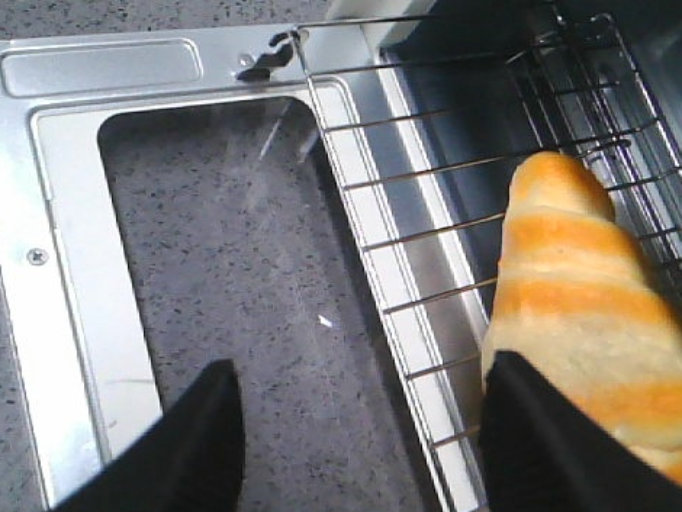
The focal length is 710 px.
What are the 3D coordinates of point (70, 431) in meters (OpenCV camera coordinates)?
(-0.085, 0.055, 0.232)

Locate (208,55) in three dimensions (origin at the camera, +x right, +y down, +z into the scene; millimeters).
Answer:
(-55, -82, 291)

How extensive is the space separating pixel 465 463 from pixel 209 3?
9.63 inches

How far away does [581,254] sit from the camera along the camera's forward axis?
0.754 ft

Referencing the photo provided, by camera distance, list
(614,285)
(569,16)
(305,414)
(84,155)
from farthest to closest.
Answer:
1. (569,16)
2. (305,414)
3. (84,155)
4. (614,285)

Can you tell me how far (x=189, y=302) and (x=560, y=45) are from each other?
223 mm

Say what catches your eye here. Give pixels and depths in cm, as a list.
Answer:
- open door [16,232]: 24.4 cm
- bread [595,305]: 22.0 cm

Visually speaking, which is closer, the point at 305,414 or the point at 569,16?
the point at 305,414

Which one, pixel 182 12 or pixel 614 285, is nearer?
pixel 614 285

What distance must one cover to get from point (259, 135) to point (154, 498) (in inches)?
10.51

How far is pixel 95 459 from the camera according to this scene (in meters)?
0.232

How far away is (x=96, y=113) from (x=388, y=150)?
12.3 cm

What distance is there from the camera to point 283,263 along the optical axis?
315mm

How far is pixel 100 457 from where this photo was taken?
234 mm

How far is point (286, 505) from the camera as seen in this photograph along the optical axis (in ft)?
0.932

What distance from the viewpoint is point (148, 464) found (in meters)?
0.084

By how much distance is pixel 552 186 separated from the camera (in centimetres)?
24.8

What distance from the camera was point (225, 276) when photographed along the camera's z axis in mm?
302
